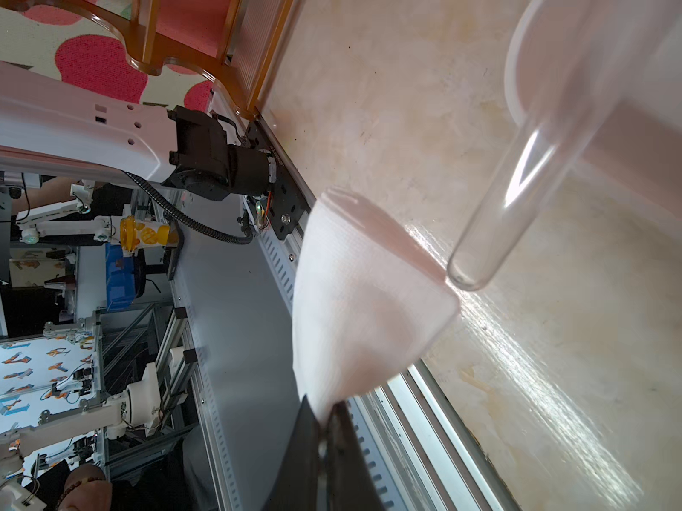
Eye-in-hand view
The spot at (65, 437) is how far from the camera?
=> roughly 0.670 m
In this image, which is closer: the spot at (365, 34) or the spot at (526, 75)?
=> the spot at (526, 75)
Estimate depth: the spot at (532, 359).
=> roughly 0.204 m
